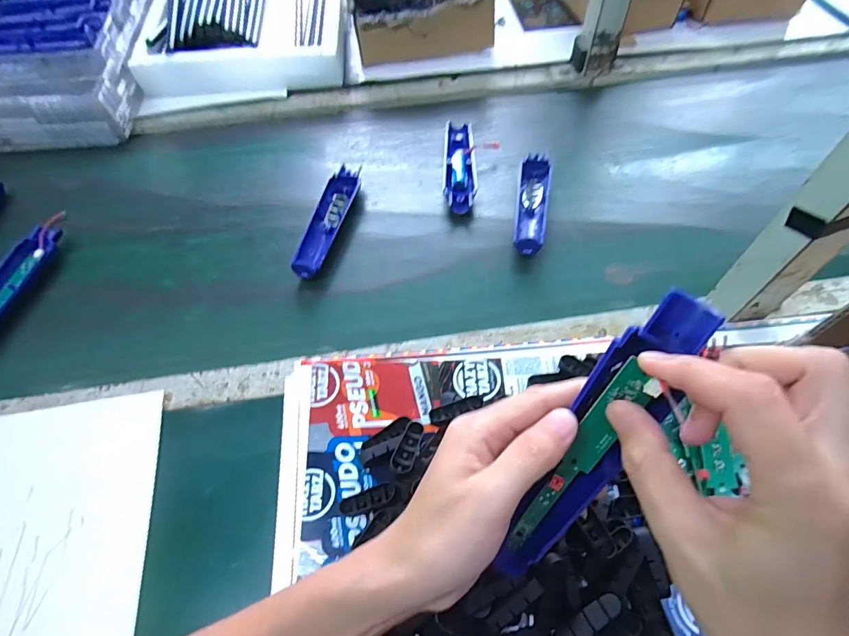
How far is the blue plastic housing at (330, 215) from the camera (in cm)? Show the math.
Edges: (351, 169), (301, 279)
Actual size ≈ 14.0 cm
Size in the image = √((351 - 301)² + (279 - 169)²) = 121 px
Focal length ≈ 430 px
Distance = focal length × actual size / size in the image = 430 × 14.0 / 121 = 49.8 cm
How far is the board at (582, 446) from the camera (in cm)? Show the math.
Edges: (655, 379), (505, 545)
Actual size ≈ 12.0 cm
Size in the image = √((655 - 505)² + (545 - 379)²) = 224 px
Distance = focal length × actual size / size in the image = 430 × 12.0 / 224 = 23.0 cm
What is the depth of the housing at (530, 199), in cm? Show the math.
Edges: (537, 154), (527, 256)
Actual size ≈ 12.1 cm
Size in the image = √((537 - 527)² + (256 - 154)²) = 102 px
Distance = focal length × actual size / size in the image = 430 × 12.1 / 102 = 51.0 cm
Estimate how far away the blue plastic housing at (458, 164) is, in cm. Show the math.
Edges: (460, 125), (460, 217)
Actual size ≈ 11.6 cm
Size in the image = 217 - 125 = 92 px
Distance = focal length × actual size / size in the image = 430 × 11.6 / 92 = 54.2 cm
